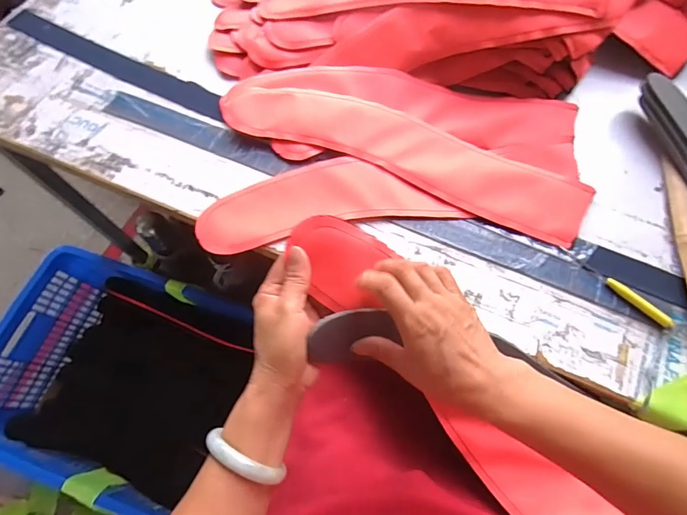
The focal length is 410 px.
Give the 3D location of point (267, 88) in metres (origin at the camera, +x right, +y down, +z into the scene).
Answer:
(-0.097, -0.222, 0.542)

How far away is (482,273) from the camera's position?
46.5 cm

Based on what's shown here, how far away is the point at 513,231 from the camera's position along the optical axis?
0.48m

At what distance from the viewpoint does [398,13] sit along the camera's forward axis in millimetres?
530

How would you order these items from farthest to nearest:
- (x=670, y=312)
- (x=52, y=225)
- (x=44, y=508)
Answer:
(x=52, y=225)
(x=44, y=508)
(x=670, y=312)

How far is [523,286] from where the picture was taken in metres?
0.46

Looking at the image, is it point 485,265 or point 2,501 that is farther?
point 2,501

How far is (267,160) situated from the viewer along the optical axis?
0.52 m

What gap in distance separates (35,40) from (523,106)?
0.69 meters

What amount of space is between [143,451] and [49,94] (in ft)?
2.56

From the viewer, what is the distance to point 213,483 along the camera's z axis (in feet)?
1.05

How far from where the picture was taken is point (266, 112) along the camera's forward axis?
20.73 inches

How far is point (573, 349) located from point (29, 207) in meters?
1.48

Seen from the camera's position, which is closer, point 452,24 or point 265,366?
point 265,366

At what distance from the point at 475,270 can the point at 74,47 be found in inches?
25.05

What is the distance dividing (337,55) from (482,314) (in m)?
0.39

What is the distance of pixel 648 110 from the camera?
1.706ft

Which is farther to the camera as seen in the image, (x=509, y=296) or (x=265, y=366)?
(x=509, y=296)

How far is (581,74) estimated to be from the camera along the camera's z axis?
559mm

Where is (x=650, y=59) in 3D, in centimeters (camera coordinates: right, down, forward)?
(43.2, -27.9, 55.1)

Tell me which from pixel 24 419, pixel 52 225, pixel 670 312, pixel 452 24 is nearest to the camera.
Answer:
pixel 670 312

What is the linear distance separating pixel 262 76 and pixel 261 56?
3.1 centimetres

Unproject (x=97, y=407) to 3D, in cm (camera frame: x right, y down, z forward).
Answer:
(-53.2, 32.5, 94.3)
